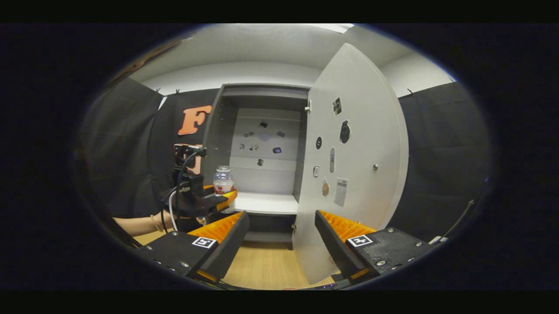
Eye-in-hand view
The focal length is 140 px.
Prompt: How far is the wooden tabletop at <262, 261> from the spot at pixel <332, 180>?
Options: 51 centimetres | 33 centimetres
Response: 51 centimetres

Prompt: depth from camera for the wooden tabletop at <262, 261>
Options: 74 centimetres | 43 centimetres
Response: 43 centimetres

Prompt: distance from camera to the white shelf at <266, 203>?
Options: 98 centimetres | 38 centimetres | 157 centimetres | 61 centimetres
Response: 61 centimetres

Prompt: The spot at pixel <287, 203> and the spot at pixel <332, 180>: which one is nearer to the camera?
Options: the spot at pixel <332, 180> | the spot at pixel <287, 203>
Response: the spot at pixel <332, 180>

